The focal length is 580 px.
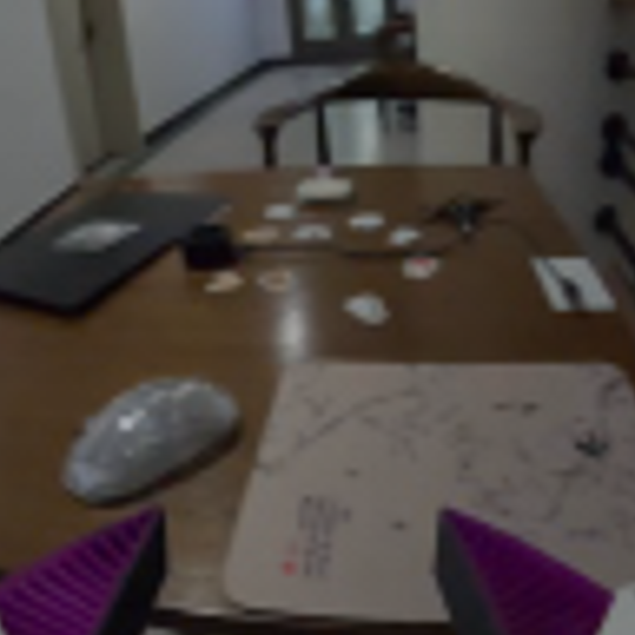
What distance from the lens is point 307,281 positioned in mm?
569

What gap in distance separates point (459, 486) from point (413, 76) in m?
1.348

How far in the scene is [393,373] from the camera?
0.432 metres

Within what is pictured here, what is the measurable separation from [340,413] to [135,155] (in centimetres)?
393.2

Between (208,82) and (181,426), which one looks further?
(208,82)

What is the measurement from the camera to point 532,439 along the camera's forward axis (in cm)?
35.7

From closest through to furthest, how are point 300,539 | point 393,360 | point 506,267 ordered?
point 300,539 → point 393,360 → point 506,267

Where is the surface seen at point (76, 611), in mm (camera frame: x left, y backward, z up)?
(47, -97, -59)

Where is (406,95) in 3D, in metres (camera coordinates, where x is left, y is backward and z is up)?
(-0.245, -1.476, 0.598)

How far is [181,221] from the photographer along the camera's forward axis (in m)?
0.716

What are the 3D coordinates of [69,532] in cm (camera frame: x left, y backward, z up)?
(15.0, -31.4, -13.2)

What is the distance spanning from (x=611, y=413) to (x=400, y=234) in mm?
341

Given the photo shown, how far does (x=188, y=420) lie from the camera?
36.8 cm

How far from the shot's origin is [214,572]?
0.292 metres

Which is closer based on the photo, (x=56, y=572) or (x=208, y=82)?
(x=56, y=572)

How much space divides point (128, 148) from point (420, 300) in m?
3.840

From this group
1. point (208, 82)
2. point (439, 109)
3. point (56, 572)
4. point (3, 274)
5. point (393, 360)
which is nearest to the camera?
point (56, 572)

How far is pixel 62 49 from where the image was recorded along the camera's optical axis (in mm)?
3058

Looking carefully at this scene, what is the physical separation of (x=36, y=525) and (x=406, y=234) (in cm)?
48.5

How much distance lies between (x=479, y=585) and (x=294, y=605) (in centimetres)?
18.6

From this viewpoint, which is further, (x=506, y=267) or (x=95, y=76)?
(x=95, y=76)

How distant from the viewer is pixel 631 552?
0.270m

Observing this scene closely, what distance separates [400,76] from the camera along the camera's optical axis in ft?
4.756
